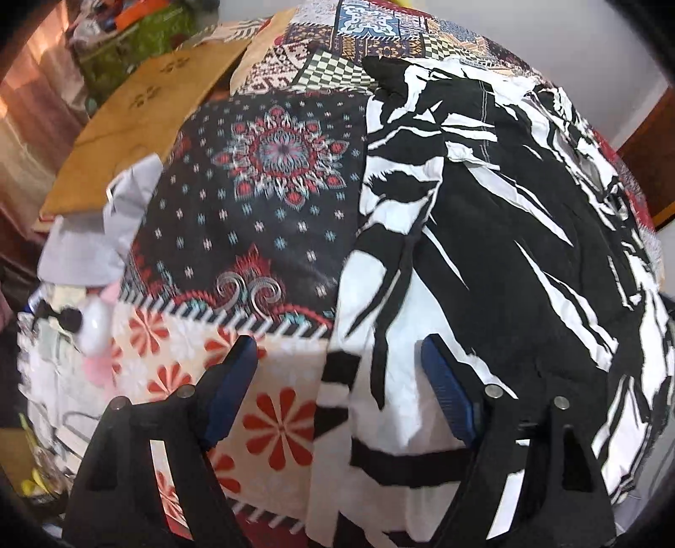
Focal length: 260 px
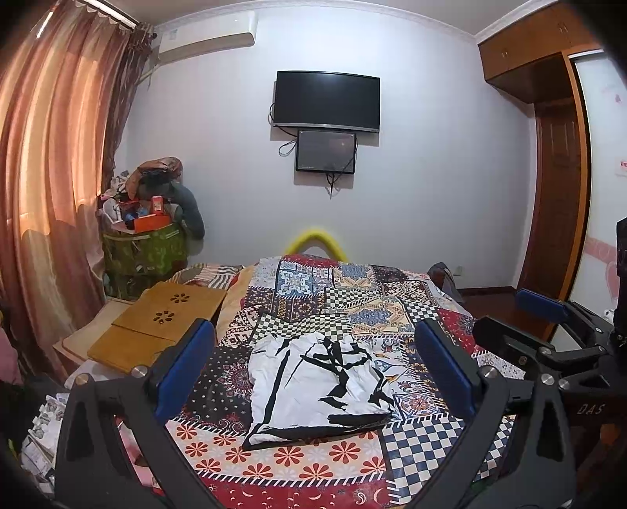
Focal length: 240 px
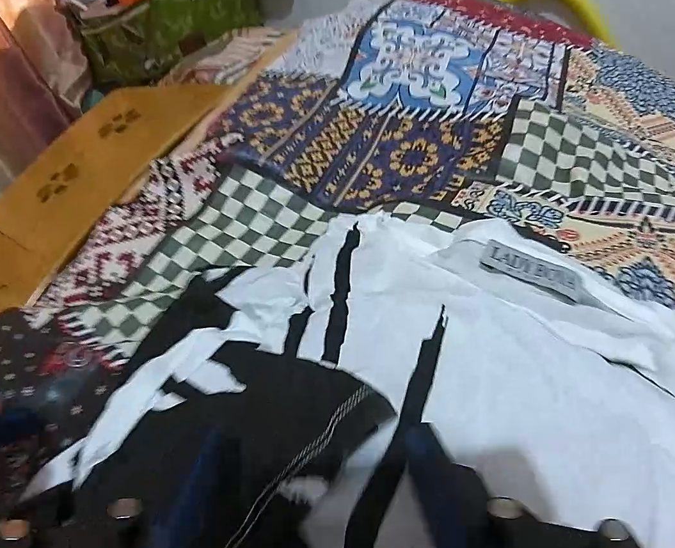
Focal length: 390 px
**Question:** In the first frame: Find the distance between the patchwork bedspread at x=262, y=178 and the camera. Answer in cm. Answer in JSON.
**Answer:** {"estimate_cm": 17.3}

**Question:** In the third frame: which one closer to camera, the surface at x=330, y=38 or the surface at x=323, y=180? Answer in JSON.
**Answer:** {"estimate": "surface at x=323, y=180"}

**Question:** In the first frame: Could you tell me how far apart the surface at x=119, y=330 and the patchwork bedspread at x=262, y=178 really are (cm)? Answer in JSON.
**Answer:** {"estimate_cm": 15.6}

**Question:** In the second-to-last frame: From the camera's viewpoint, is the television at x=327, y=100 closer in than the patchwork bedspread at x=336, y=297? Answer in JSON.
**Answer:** {"estimate": false}

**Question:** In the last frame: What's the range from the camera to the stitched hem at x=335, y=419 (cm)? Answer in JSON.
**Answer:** {"estimate_cm": 12.4}

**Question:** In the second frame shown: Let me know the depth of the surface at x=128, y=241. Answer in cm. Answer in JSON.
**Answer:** {"estimate_cm": 123.8}

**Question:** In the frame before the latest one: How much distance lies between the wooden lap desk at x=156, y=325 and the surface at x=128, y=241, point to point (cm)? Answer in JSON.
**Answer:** {"estimate_cm": 100.1}

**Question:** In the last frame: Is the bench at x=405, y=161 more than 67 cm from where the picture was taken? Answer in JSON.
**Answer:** {"estimate": false}

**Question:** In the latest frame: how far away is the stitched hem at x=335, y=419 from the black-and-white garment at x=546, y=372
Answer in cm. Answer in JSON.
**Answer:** {"estimate_cm": 7.6}

